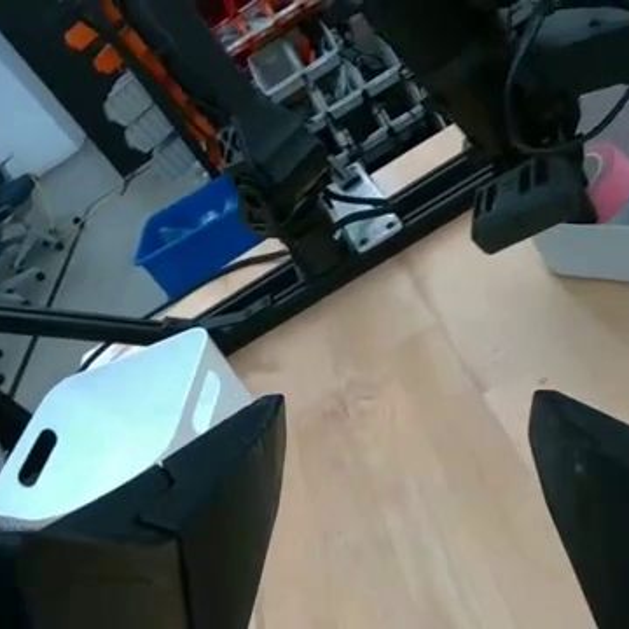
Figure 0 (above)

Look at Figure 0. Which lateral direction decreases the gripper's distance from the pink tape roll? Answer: right
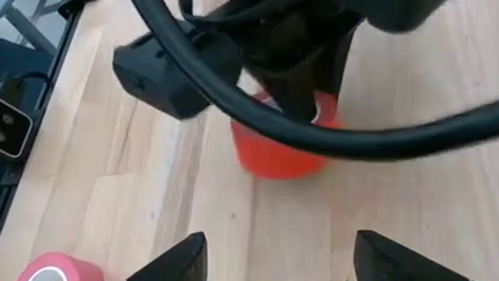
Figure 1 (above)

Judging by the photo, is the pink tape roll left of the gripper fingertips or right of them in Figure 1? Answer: left
